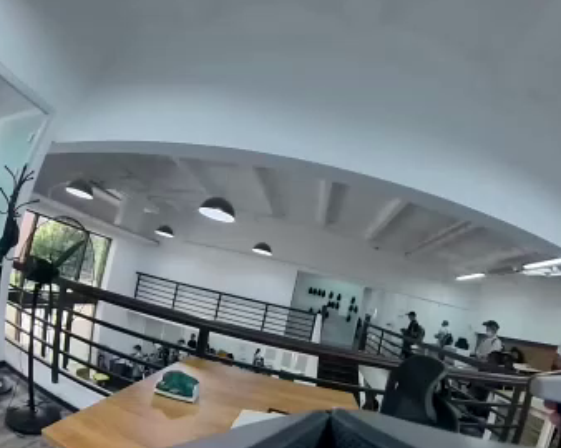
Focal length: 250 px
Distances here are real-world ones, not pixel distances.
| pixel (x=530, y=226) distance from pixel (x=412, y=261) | 6.08 m. |
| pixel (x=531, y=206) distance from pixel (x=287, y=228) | 6.44 m. |
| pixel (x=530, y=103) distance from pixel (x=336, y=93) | 1.98 m. |
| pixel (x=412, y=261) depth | 6.98 m. |
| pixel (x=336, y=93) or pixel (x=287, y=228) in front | Pixel (x=336, y=93). |
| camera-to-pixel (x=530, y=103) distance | 1.73 m. |
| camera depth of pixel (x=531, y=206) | 1.46 m. |
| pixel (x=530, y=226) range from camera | 1.41 m. |
